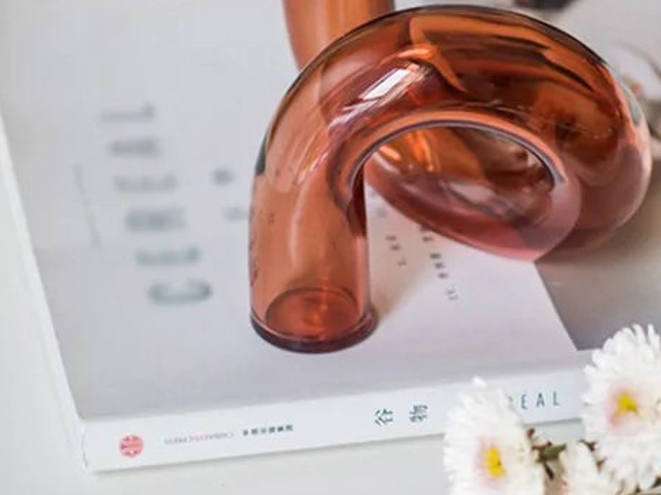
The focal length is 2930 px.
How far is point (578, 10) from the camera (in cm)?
74.3
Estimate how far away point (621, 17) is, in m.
0.74
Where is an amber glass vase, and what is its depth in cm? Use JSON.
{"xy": [414, 110], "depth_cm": 61.7}
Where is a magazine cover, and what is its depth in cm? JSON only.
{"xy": [441, 304], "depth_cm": 64.6}
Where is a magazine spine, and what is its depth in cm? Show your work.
Pixel: (306, 422)
Endpoints: (83, 448), (577, 392)
Size in the image = √((577 - 83)² + (448 - 392)²) = 497 px
Real size ≈ 10.4 cm
Depth = focal length · real size / size in the image = 2930 · 10.4 / 497 = 61.3 cm
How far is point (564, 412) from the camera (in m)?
0.62
